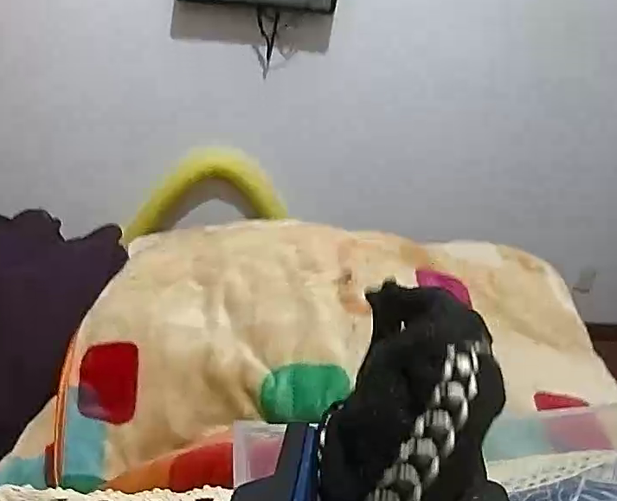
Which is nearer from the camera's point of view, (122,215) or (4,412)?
(4,412)

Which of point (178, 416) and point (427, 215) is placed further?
point (427, 215)

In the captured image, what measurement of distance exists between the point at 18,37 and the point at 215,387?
121.8cm

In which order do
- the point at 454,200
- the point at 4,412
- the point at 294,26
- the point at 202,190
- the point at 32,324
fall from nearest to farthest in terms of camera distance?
the point at 4,412
the point at 32,324
the point at 294,26
the point at 202,190
the point at 454,200

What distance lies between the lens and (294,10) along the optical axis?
4.082 feet

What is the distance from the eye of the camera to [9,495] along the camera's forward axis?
9.94 inches

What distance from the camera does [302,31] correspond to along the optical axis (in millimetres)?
1319

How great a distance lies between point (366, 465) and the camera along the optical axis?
84 mm

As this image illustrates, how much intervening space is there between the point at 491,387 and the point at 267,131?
138.7cm

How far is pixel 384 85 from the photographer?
4.596 ft

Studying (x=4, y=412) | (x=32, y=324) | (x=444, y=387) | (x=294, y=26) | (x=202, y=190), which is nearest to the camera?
(x=444, y=387)

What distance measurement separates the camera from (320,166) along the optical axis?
1477 mm

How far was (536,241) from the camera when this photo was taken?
165.5 centimetres

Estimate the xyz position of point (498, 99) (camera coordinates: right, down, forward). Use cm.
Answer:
(54.1, -45.1, 144.5)

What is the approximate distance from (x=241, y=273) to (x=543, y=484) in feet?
1.485

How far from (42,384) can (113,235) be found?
285 millimetres

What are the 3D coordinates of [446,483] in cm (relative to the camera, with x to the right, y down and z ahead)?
(2.1, 3.6, 7.6)

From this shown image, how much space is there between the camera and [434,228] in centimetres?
159.1

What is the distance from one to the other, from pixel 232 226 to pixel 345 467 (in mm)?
709

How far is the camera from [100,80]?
130.6 cm

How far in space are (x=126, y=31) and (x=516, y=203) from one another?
125.4 centimetres

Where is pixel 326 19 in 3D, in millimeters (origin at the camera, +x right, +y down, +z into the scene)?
(34, -610, 1312)

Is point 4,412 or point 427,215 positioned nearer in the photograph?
point 4,412
